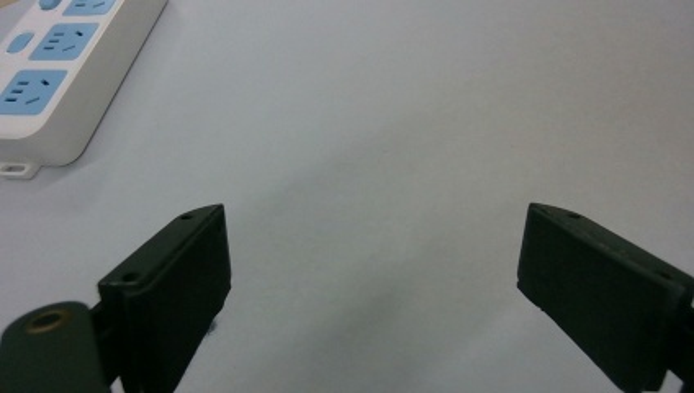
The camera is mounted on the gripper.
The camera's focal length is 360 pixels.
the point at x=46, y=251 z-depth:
18.1 cm
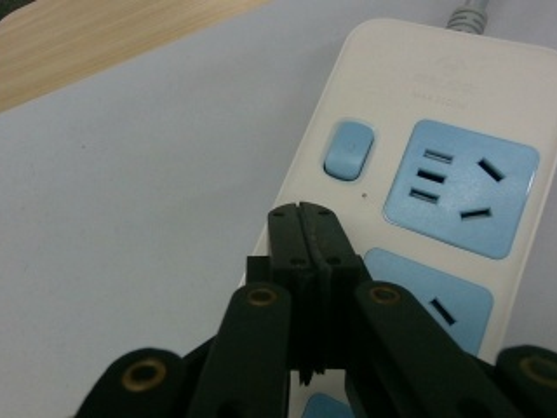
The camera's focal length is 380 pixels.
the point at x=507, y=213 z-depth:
10.3 cm
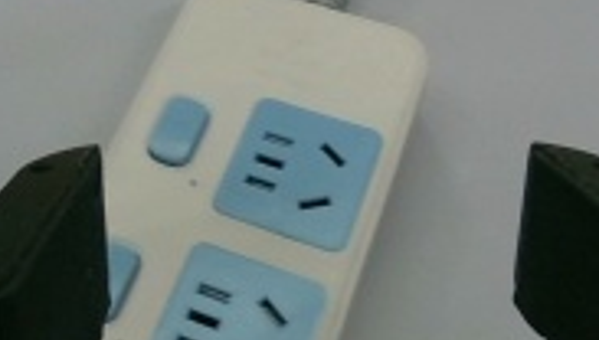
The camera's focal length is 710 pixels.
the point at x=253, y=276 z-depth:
16.6 cm
